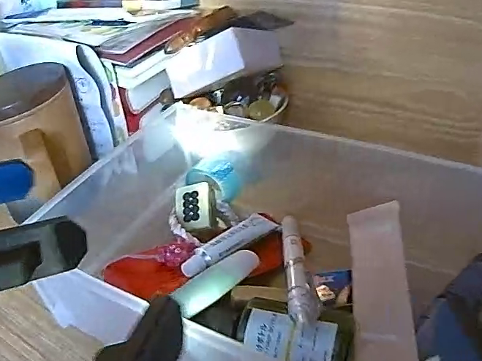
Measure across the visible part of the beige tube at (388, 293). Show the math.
True size: about 3.1 cm
Endpoints: (352, 296), (410, 292)
Size in the image = sqrt((410 - 352)^2 + (296 - 292)^2) = 58 px
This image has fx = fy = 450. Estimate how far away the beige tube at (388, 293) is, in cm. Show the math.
Depth = focal length * true size / size in the image = 450 * 3.1 / 58 = 24.1 cm
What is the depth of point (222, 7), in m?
0.35
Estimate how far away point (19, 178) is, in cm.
17.4
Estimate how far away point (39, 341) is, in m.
0.24
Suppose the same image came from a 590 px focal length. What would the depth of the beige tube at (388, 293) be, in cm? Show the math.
Depth = focal length * true size / size in the image = 590 * 3.1 / 58 = 31.5 cm
